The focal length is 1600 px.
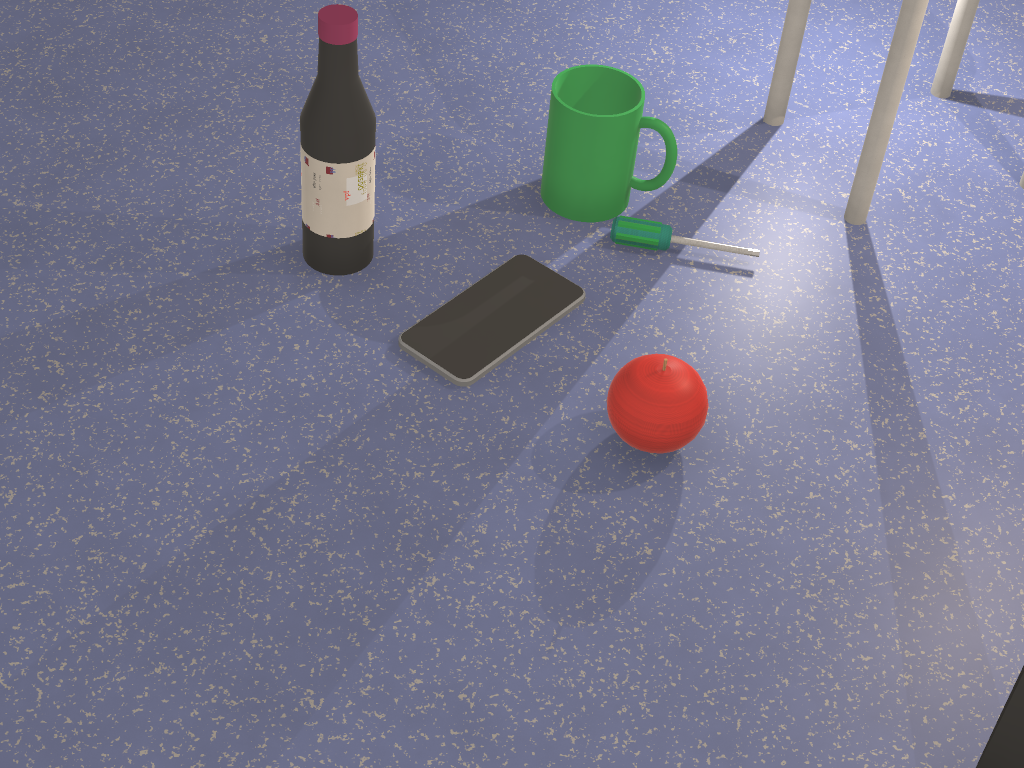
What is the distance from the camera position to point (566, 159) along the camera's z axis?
138.4 centimetres

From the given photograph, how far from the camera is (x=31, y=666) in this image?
103.9cm

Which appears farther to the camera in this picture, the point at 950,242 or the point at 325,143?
the point at 950,242

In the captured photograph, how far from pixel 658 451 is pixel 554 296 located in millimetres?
198

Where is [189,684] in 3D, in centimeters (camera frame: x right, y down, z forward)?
(-20.9, 19.5, 103.8)

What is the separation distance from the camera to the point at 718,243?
138.9cm

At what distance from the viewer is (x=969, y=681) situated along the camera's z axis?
1086mm

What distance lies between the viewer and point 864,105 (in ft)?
5.224

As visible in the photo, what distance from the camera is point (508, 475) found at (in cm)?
119.3

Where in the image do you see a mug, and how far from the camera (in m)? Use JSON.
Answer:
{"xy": [597, 143], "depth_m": 1.363}

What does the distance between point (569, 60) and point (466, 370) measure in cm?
48.2

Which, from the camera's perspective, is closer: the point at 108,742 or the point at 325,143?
the point at 108,742

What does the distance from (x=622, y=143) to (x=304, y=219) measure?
280 millimetres

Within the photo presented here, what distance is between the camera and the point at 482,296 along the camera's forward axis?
1326mm

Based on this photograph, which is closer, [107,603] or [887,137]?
[107,603]

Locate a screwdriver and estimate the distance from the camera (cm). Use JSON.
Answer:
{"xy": [662, 237], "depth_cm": 138.4}

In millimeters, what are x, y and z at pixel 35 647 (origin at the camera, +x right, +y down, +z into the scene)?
(-313, 173, 1050)

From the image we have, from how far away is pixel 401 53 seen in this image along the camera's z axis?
1598 millimetres

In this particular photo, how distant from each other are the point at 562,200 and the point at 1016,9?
659 millimetres
